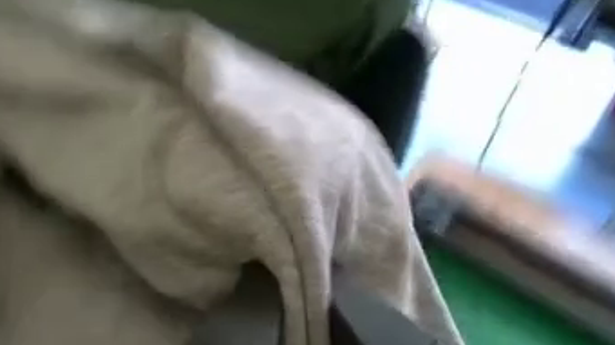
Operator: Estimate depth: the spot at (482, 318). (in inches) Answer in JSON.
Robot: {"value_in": 21.7}
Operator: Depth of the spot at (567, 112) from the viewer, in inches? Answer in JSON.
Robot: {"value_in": 103.3}
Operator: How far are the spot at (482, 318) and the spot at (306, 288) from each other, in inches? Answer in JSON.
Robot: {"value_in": 19.6}
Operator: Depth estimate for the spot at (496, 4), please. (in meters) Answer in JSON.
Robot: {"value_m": 3.087}
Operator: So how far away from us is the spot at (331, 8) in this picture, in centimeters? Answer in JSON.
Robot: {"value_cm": 26.0}
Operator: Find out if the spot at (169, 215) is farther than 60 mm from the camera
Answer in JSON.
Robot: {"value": true}
